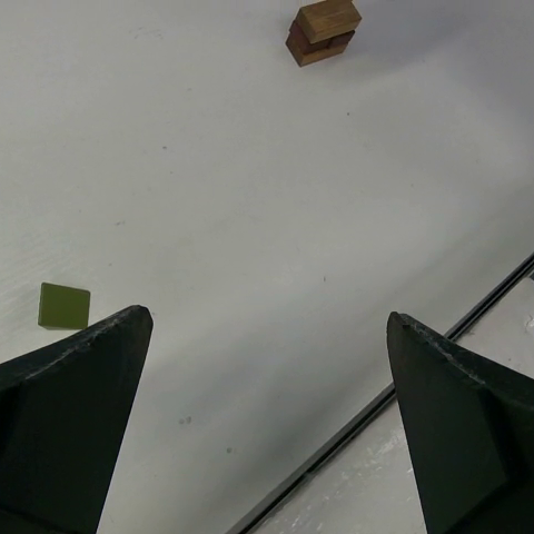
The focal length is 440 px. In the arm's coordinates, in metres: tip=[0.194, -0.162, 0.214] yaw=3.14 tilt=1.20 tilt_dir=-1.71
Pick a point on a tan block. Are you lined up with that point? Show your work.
Tan block: pixel (330, 18)
Going straight down, the gripper lands at: (189, 365)
Error right in the picture ≈ 0.102 m
Error up in the picture ≈ 0.317 m
Picture right, in the arm's axes = (cos(yaw), sin(yaw)) = (cos(3.14), sin(3.14)) = (-1.000, 0.002)
Picture up, in the arm's axes = (-sin(yaw), cos(yaw)) = (-0.002, -1.000)
Move = error right × picture right + error up × picture up = 0.102 × (-1.000, 0.002) + 0.317 × (-0.002, -1.000) = (-0.103, -0.317) m
Goal = tip + move = (0.194, -0.162) + (-0.103, -0.317) = (0.091, -0.479) m
Length of the move = √((-0.103)² + (-0.317)²) = 0.333 m
Lined up (within 0.02 m)? 0.333 ≥ 0.02, so no
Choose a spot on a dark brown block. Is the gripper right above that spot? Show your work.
Dark brown block: pixel (319, 48)
Going straight down, the gripper lands at: (189, 365)
Error right in the picture ≈ 0.103 m
Error up in the picture ≈ 0.308 m
Picture right, in the arm's axes = (cos(yaw), sin(yaw)) = (cos(3.14), sin(3.14)) = (-1.000, 0.002)
Picture up, in the arm's axes = (-sin(yaw), cos(yaw)) = (-0.002, -1.000)
Move = error right × picture right + error up × picture up = 0.103 × (-1.000, 0.002) + 0.308 × (-0.002, -1.000) = (-0.104, -0.308) m
Goal = tip + move = (0.194, -0.162) + (-0.104, -0.308) = (0.090, -0.470) m
Length of the move = √((-0.104)² + (-0.308)²) = 0.325 m
Lined up (within 0.02 m)? 0.325 ≥ 0.02, so no
